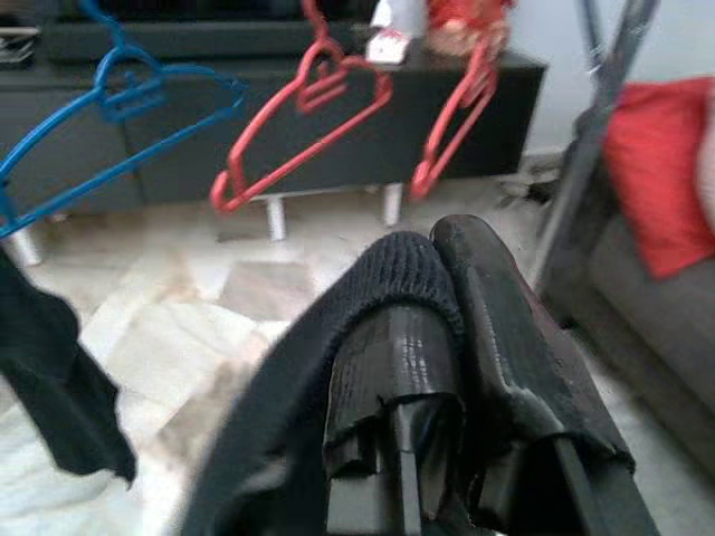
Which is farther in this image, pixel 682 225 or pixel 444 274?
pixel 682 225

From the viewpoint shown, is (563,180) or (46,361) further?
(563,180)

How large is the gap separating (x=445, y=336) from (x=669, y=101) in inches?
39.44

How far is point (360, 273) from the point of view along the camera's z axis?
0.236ft

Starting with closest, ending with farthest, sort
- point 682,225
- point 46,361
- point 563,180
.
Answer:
point 46,361 → point 563,180 → point 682,225

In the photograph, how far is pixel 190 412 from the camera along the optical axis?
968 millimetres

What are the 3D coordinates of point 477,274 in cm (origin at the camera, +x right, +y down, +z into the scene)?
(1.9, 0.2, 7.2)

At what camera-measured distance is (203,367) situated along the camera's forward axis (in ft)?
3.481

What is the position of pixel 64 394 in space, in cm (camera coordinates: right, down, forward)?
(-36.6, 16.4, 56.4)

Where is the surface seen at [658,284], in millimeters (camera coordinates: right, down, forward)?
(562, 37, 834)

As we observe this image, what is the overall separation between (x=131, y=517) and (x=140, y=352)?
39.0 cm

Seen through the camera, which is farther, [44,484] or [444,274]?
[44,484]

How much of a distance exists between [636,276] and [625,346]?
177 millimetres

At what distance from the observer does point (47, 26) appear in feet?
3.428

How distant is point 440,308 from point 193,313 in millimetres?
1226

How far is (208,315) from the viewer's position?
1.195 m

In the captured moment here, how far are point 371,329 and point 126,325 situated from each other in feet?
4.108

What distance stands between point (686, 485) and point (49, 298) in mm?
1130

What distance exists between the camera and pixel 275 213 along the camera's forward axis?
1411 mm

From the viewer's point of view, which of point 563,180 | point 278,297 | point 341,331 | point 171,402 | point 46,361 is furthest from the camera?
point 278,297

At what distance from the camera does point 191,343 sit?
1118mm

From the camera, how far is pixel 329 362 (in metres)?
0.066

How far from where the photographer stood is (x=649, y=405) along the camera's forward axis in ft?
3.353
